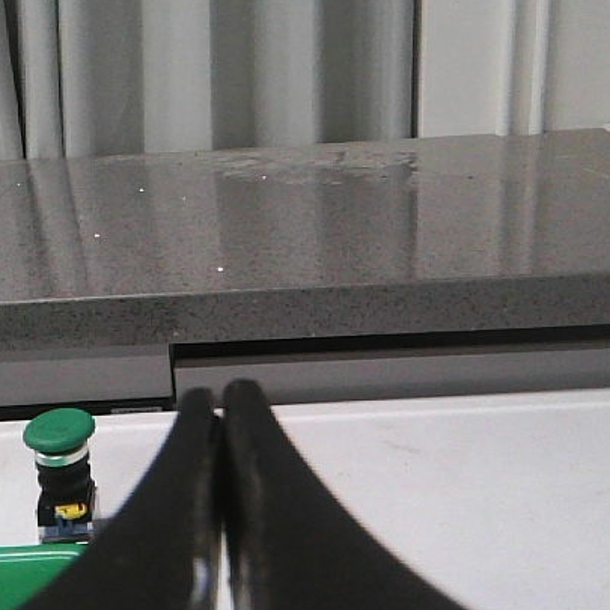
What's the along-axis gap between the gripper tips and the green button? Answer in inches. 9.5 inches.
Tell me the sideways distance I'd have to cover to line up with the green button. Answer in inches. Left by 3.5 inches.
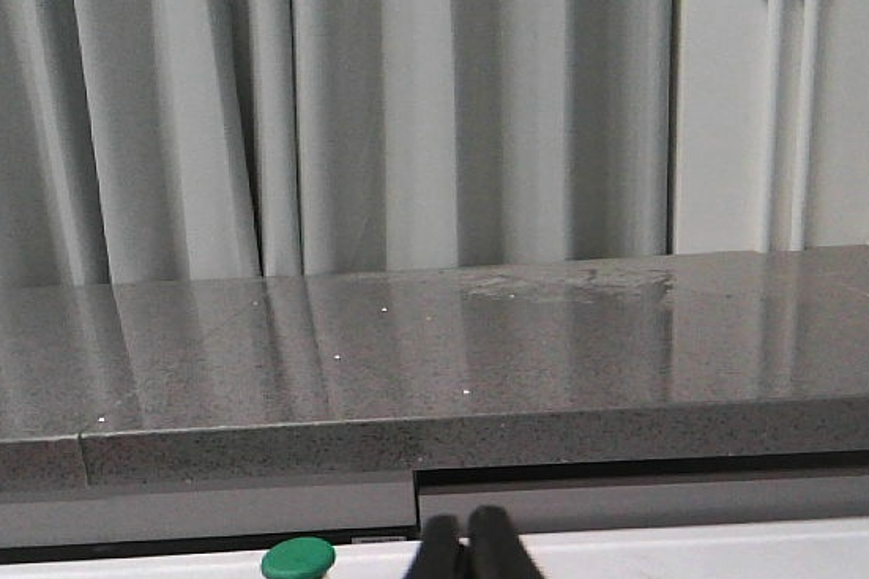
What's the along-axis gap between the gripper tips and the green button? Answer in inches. 9.6 inches.
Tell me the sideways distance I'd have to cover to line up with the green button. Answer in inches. Left by 3.4 inches.
